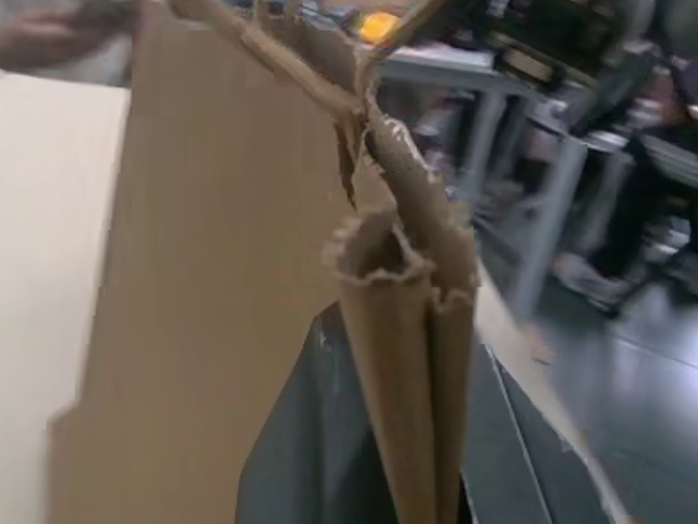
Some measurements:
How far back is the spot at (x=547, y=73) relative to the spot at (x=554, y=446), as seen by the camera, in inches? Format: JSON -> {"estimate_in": 10.4}
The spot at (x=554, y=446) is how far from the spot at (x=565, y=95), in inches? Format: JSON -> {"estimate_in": 12.3}
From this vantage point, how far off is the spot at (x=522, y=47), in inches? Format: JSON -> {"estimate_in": 13.0}
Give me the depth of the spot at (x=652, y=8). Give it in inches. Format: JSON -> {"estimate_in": 13.6}
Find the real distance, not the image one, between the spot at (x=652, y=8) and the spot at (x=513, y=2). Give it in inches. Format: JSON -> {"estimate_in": 3.0}
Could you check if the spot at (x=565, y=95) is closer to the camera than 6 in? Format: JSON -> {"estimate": false}
